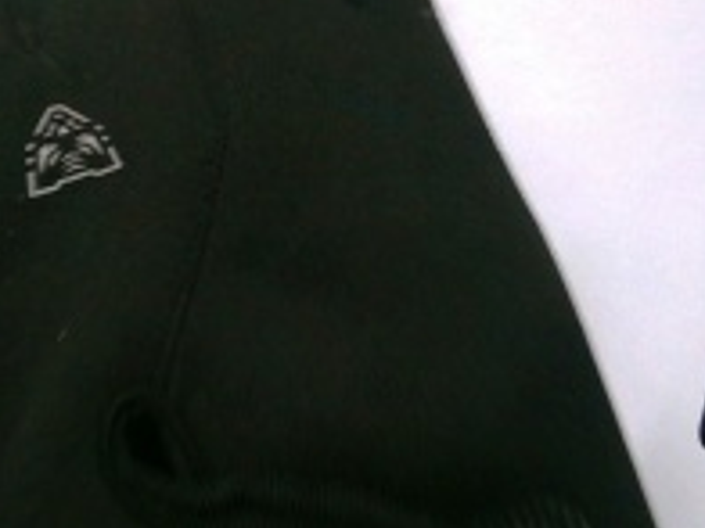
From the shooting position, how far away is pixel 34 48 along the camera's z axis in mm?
153

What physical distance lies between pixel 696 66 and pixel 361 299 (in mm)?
94

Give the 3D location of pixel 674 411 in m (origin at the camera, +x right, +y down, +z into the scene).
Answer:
(0.056, 0.026, 0.143)

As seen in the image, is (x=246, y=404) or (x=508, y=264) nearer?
(x=246, y=404)

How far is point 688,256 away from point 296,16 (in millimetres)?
93

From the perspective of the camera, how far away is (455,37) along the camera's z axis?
0.171m

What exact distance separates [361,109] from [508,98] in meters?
0.031

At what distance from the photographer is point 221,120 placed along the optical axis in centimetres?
15.4

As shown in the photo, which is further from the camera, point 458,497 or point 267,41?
point 267,41

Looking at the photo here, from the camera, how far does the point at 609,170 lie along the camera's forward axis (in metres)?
0.164

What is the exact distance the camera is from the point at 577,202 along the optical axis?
0.160 m

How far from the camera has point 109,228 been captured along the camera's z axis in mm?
137

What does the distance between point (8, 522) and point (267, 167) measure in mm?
79

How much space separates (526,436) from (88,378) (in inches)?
2.87

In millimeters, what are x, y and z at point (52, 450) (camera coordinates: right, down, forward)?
(-46, 29, 114)

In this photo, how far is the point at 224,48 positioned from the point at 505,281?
0.074 m

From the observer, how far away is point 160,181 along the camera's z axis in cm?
14.4

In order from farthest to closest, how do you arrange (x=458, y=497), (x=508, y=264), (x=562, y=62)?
(x=562, y=62), (x=508, y=264), (x=458, y=497)

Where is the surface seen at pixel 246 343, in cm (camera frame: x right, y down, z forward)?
(-1.8, 1.4, 13.3)

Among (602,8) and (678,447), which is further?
(602,8)

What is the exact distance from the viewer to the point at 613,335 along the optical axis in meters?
0.147

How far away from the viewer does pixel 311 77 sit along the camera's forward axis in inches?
6.44

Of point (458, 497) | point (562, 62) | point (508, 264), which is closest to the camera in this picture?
point (458, 497)
